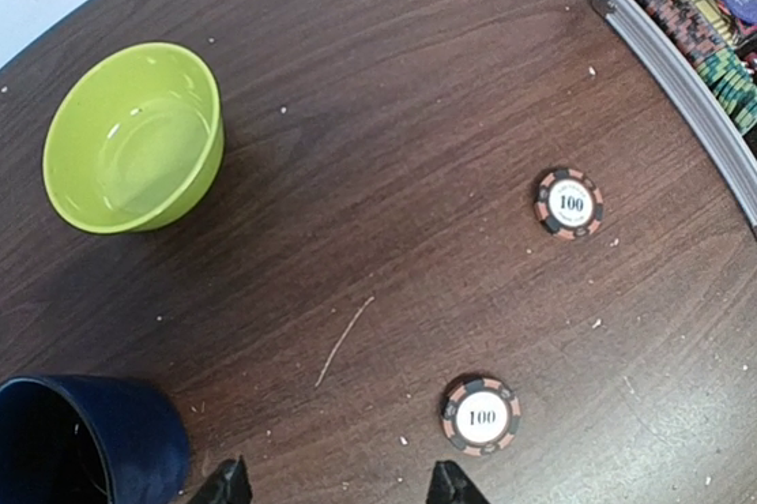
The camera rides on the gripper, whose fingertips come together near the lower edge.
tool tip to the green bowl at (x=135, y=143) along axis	20.5 centimetres
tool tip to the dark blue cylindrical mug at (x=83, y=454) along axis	9.2 centimetres
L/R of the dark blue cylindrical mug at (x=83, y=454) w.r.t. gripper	left
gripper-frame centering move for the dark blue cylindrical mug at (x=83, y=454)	left by 15.2 centimetres and down by 12.0 centimetres
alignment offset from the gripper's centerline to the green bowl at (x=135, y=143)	left by 12.8 centimetres and up by 3.6 centimetres
